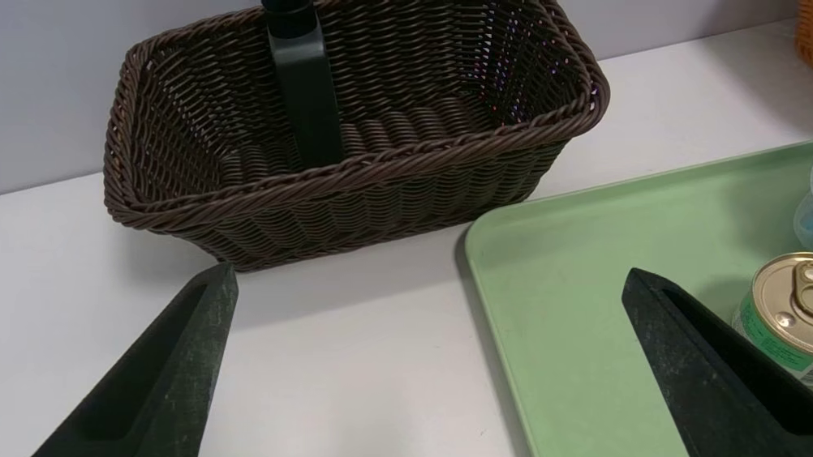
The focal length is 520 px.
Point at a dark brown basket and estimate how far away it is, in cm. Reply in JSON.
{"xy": [359, 190], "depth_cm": 30.2}
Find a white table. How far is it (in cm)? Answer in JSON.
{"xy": [326, 422], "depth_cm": 30.7}
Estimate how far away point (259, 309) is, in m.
0.363
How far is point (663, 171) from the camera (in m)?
0.368
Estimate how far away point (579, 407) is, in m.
0.290
